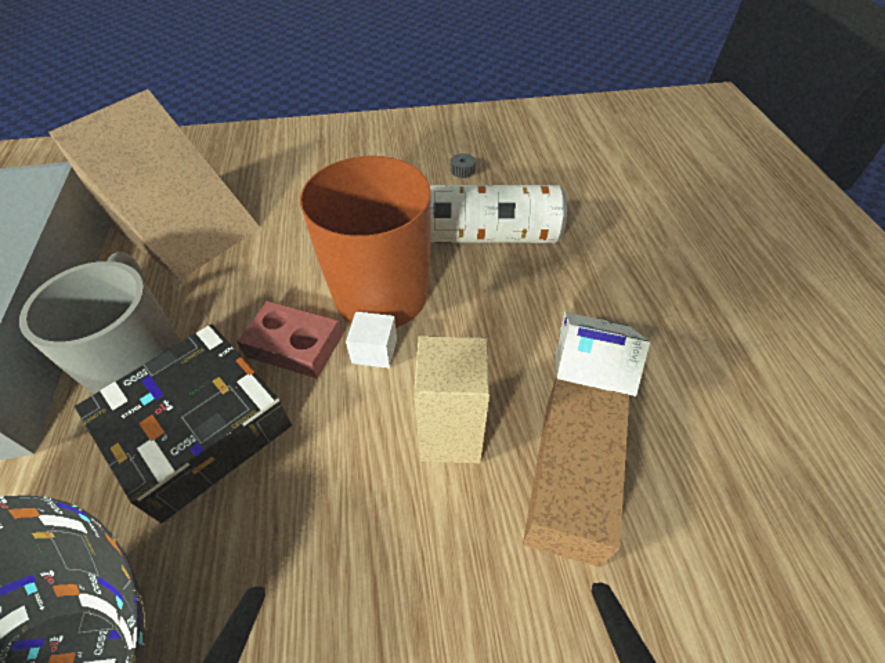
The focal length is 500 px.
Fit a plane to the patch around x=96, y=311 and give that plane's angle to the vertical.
2°

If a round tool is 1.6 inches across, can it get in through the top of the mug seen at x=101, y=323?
Yes

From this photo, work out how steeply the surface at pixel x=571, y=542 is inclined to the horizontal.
89°

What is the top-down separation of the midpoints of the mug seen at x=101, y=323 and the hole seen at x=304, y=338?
5.7 inches

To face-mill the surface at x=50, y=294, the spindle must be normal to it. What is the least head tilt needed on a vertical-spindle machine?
88°

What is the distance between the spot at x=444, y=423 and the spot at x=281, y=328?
6.7 inches

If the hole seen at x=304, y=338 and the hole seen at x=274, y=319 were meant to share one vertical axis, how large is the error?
1.3 inches

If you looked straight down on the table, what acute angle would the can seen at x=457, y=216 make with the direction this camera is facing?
89°

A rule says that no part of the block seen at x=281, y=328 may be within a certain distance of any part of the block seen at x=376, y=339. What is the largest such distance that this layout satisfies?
0.6 inches

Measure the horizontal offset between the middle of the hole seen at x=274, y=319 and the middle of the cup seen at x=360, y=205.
3.7 inches

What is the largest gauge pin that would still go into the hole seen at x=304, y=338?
0.9 inches

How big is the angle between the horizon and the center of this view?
52°

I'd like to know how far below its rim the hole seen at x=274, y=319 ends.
0.4 inches

